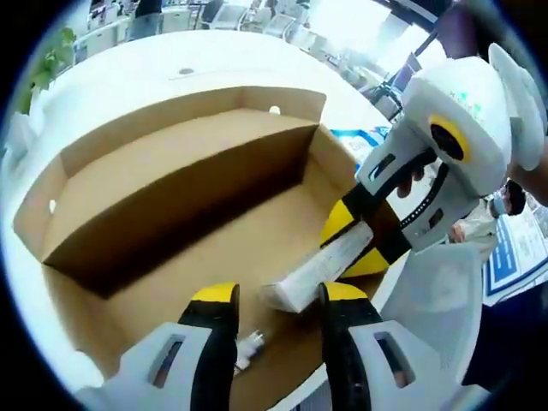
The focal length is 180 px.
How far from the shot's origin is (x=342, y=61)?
3.140 meters

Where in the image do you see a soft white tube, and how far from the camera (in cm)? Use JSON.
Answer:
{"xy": [312, 274], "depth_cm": 12.5}

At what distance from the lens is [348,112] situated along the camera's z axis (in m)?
0.458

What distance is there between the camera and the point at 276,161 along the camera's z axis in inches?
7.46

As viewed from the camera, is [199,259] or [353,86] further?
[353,86]

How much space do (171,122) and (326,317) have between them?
26.6 cm

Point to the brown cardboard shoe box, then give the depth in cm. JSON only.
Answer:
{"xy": [171, 171], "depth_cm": 9.9}

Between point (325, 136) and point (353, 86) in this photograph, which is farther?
point (353, 86)

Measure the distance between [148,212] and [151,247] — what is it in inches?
2.17

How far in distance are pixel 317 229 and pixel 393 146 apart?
0.457 feet

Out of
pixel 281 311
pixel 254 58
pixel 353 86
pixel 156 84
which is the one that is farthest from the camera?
pixel 353 86

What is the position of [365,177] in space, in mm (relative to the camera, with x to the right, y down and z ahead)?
(65, -20, 128)

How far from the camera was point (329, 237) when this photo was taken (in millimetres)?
151

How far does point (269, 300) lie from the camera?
143 millimetres

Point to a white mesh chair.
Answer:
[437, 291]

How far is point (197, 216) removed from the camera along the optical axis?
16.3cm

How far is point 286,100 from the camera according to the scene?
0.209 m

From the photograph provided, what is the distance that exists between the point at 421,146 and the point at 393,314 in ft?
0.836

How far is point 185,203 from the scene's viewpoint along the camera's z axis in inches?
5.27

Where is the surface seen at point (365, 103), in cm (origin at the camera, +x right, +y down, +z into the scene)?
(34.3, -40.9, 59.5)
